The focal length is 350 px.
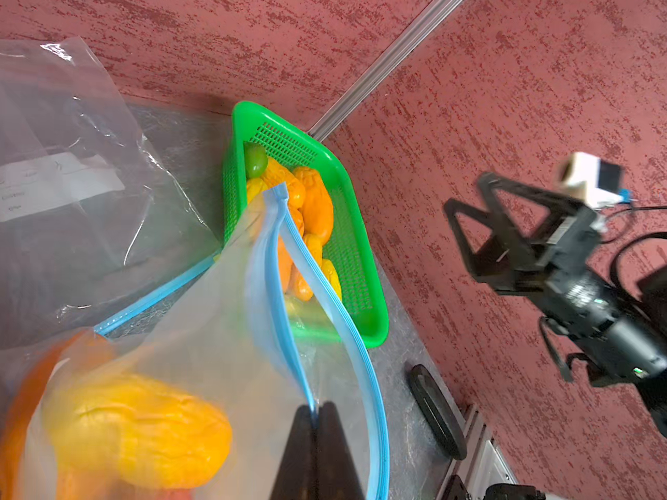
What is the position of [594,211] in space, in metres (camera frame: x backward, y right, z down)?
(-0.278, 0.200, -0.029)

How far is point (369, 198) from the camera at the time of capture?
901 mm

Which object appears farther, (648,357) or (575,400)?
(575,400)

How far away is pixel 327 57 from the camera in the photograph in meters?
0.693

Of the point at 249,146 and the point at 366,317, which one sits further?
the point at 366,317

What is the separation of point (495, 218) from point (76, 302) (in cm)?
39.1

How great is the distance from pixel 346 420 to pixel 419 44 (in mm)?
842

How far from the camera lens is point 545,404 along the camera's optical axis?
757 mm

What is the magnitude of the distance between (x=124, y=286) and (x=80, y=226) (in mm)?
78

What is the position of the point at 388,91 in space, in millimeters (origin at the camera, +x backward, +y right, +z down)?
(-833, 133, -362)

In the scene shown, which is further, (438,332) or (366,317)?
(438,332)

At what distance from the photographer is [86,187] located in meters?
0.388

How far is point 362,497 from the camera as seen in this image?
0.069 m

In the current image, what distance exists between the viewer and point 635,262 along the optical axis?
0.645 m

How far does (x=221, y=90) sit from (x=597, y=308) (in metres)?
0.616

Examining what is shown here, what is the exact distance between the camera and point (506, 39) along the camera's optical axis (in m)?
0.691

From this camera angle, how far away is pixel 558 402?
0.744m
